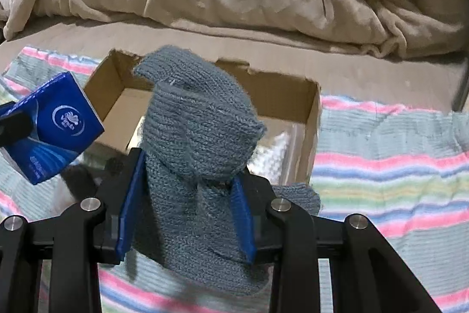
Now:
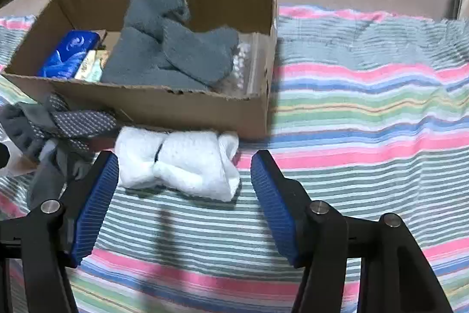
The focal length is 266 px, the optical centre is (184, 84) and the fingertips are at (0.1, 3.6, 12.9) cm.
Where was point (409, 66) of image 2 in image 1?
[414, 157]
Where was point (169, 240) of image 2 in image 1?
[191, 284]
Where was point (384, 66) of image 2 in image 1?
[393, 157]
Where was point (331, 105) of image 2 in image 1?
[346, 191]
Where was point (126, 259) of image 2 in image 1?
[152, 295]
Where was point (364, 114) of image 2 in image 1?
[370, 200]
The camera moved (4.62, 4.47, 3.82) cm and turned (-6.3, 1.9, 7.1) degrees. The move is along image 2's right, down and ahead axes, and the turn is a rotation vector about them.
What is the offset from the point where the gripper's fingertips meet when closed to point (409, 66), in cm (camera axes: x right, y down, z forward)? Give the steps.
In image 1: (414, 157)
Lens distortion: too large to triangulate
Depth ≈ 18.9 cm
Right of the camera ≈ 22.0 cm
Down from the camera ≈ -1.8 cm
Offset = (right, down, depth) − fingertips = (22.0, -1.8, 18.9) − (0.1, 3.6, 12.9) = (21.9, -5.4, 6.0) cm
Would the fingertips close on that exact spot? no
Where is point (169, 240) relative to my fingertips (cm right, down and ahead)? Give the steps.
In image 1: (191, 284)
Lens distortion: too large to triangulate
Depth ≈ 16.6 cm
Right of the camera ≈ -1.1 cm
Down from the camera ≈ 11.1 cm
Offset = (right, down, depth) − fingertips = (-1.1, 11.1, 16.6) − (0.1, 3.6, 12.9) = (-1.2, 7.5, 3.7) cm
Would the fingertips close on that exact spot? no
